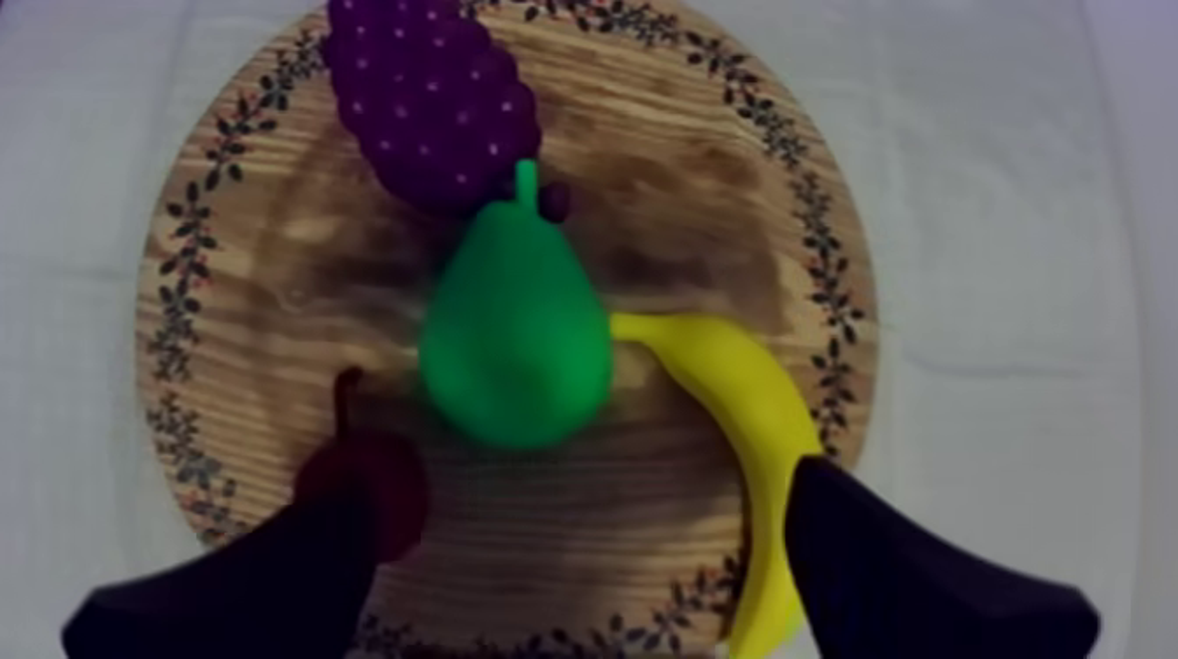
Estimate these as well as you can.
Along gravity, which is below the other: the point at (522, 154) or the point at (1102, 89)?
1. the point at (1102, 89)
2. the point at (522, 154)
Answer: 1. the point at (1102, 89)
